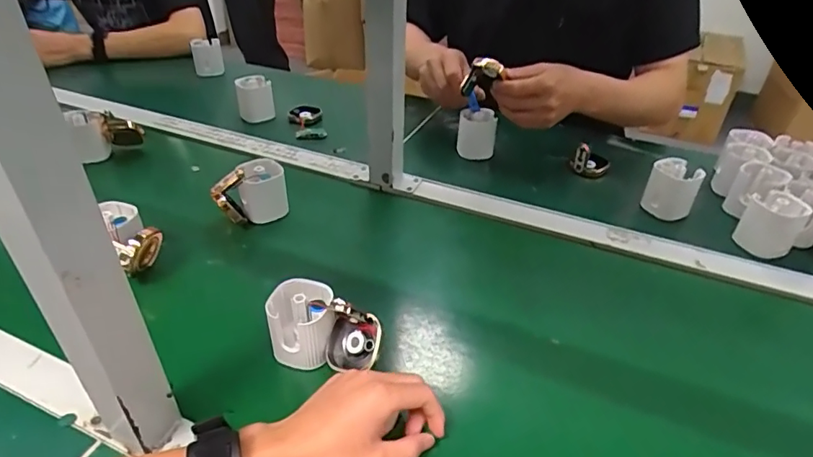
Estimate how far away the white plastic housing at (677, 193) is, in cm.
67.6
